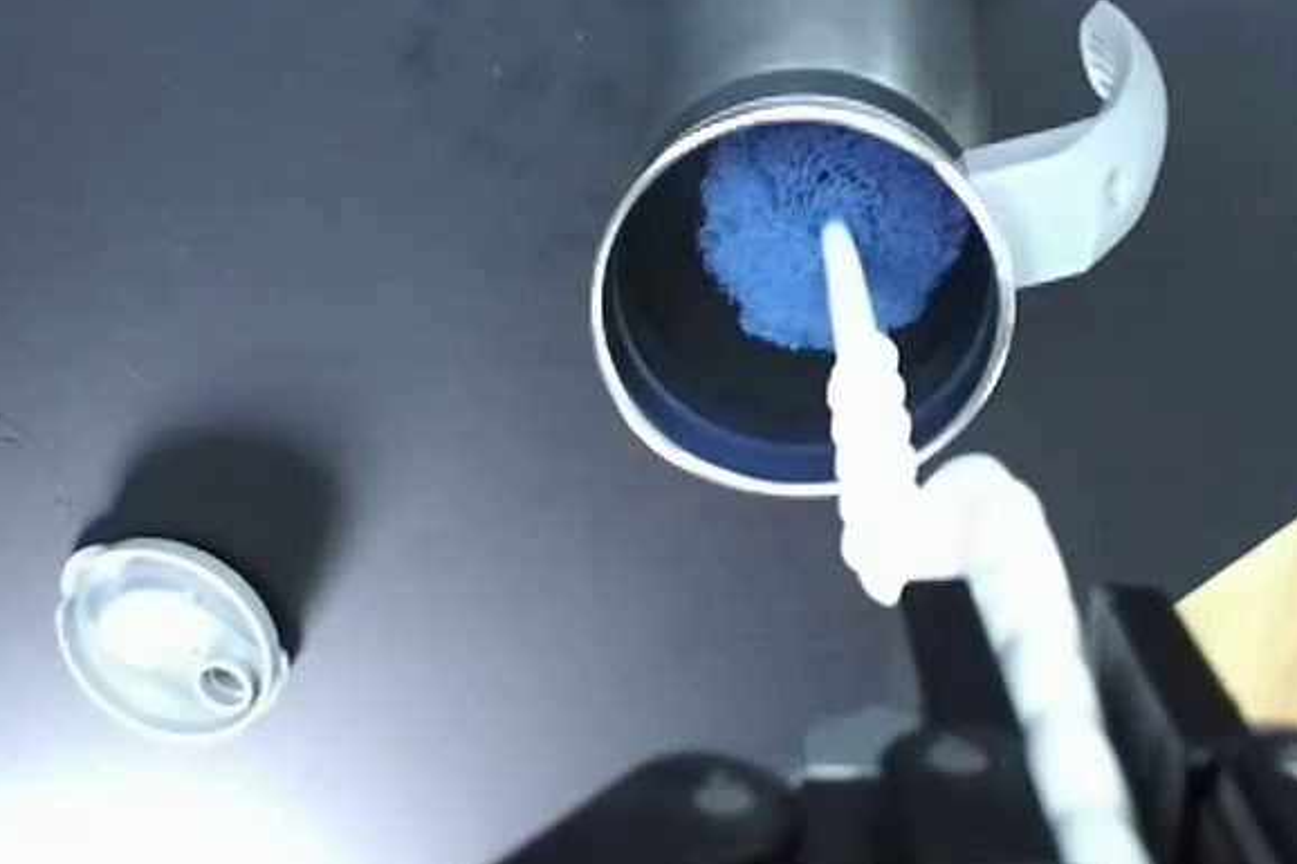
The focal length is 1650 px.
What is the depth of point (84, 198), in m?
0.569
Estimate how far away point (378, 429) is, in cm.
61.1
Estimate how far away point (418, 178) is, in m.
0.559
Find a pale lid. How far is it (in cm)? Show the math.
Location: (164, 651)
Opposite edges: (56, 621), (287, 656)
Size in the image = sqrt((287 - 56)^2 + (656 - 621)^2) = 234 px
Real size: about 9.3 cm
Distance = focal length * real size / size in the image = 1650 * 9.3 / 234 = 65.6 cm
